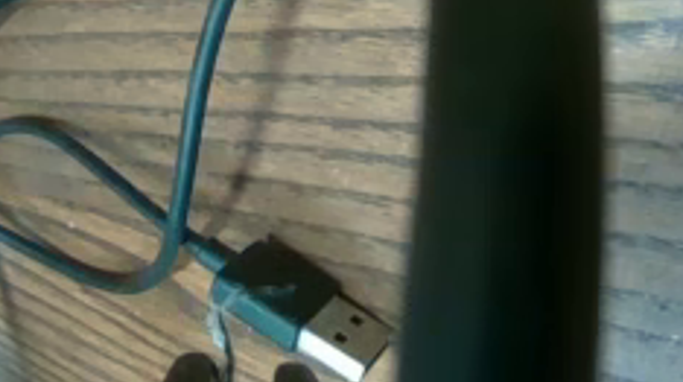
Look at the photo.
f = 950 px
Estimate the actual length of the plug at (275, 290). Report lengths in centimeters.
about 3.2cm
What's the plug at (275, 290)'s width in centimeters?
about 1.5cm
Give me the range from the camera to the plug at (275, 290). Report lengths in centimeters.
about 16.7cm
